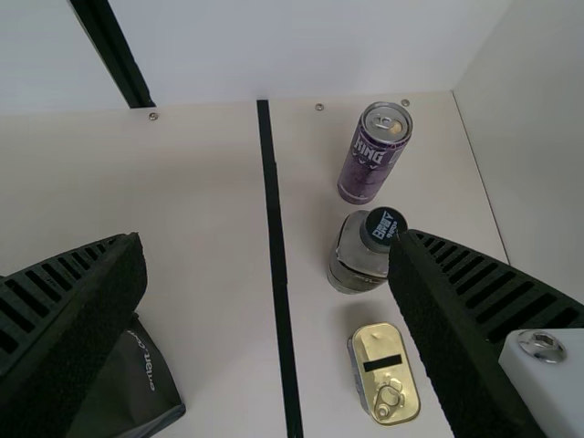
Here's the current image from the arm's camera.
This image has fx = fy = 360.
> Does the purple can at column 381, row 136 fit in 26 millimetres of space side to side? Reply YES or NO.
NO
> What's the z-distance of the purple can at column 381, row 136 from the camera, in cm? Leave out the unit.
37
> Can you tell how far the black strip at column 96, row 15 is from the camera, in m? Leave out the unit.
0.40
